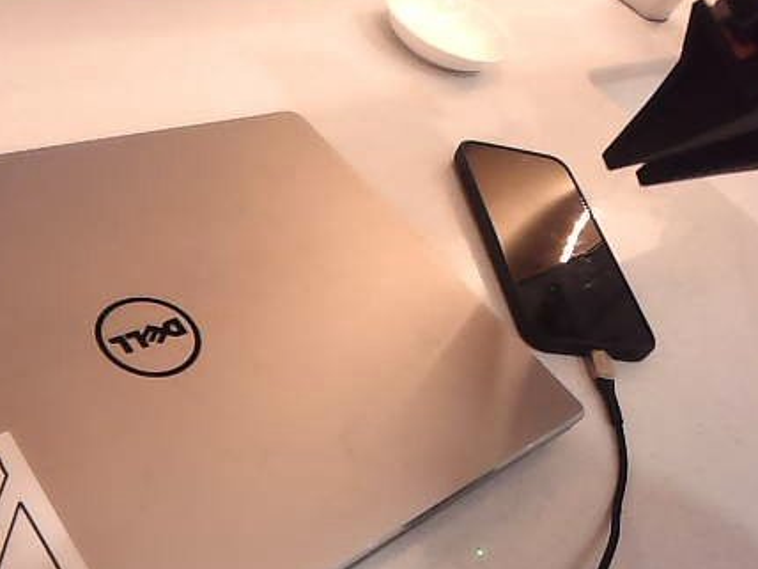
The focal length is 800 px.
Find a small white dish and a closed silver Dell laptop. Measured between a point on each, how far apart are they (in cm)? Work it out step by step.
Small white dish: pixel (448, 22), depth ≈ 62.1 cm
Closed silver Dell laptop: pixel (121, 350), depth ≈ 30.0 cm
Gap in the image plane ≈ 30.9 cm
Depth gap = 62.1 - 30.0 = 32.1 cm
Total distance = √(gap in the image plane² + depth gap²) = √(30.9² + 32.1²) = 44.6 cm
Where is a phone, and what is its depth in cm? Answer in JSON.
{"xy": [555, 252], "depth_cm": 45.6}
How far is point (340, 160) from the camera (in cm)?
42.8
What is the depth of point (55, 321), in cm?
29.9
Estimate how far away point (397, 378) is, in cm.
33.6
